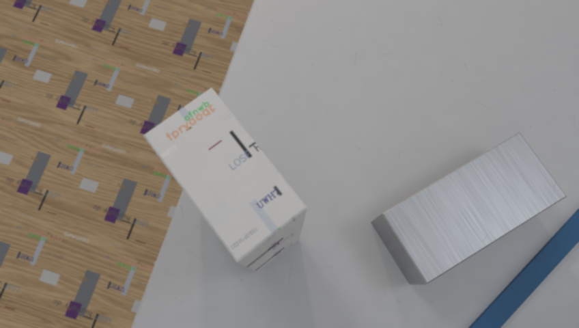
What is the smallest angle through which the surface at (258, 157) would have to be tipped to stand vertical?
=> 90 deg
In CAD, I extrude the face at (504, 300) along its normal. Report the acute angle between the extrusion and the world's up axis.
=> 0 deg
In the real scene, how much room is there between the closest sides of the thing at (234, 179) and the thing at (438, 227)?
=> 5 centimetres
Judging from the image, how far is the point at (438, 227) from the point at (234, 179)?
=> 15 centimetres
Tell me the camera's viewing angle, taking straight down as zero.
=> 14 deg
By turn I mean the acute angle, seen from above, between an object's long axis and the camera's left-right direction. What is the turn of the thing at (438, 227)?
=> 30 deg
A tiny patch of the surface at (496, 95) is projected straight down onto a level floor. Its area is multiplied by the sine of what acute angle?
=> 90 deg
